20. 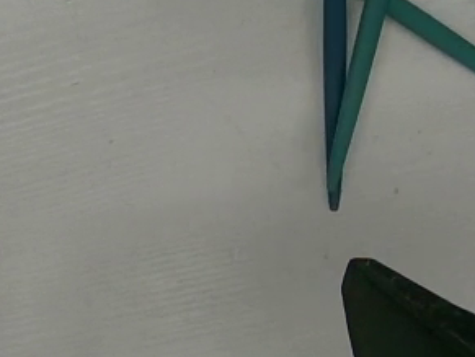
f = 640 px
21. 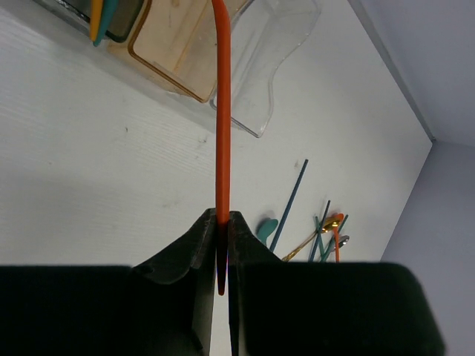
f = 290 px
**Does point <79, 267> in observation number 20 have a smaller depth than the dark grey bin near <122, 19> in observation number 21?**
No.

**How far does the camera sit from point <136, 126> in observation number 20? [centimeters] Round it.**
25 cm.

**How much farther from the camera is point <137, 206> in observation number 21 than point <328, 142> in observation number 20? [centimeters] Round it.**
6 cm.

